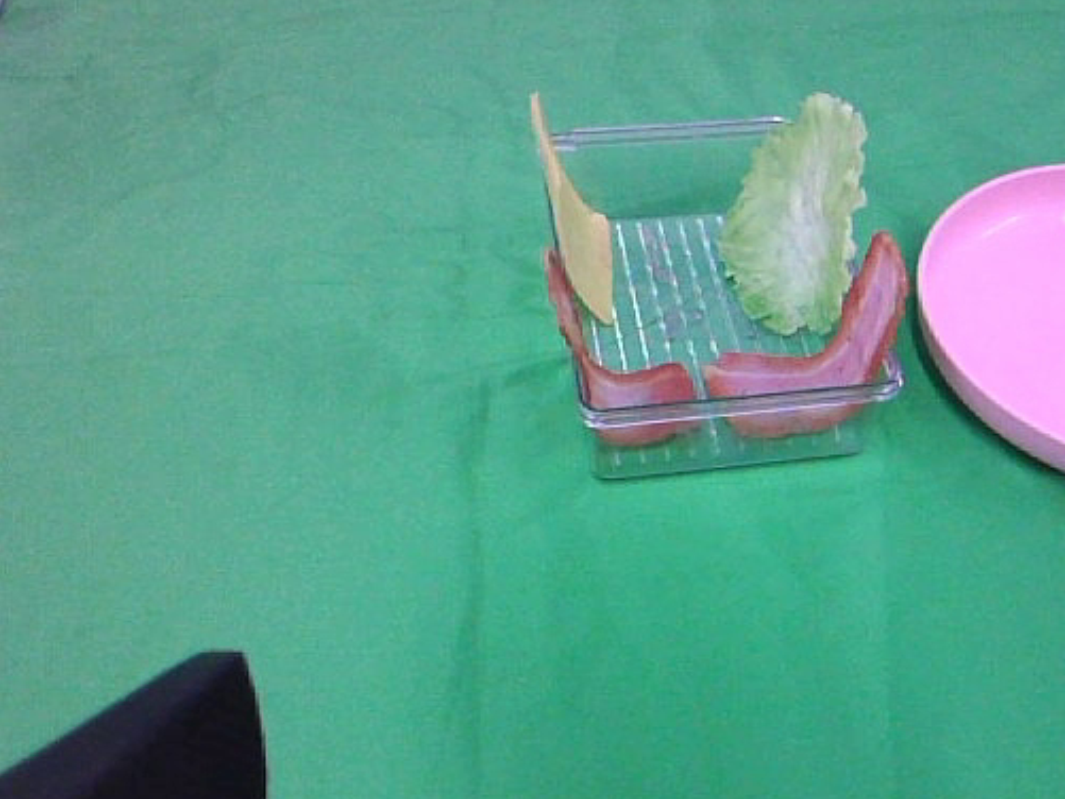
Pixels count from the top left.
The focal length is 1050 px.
- After mirroring the image top-to-bottom, is the lettuce on the left or right side?
Options: left | right
- right
- In a horizontally flipped, selfie-style version of this photo, is the lettuce on the right or left?
Options: left | right
- left
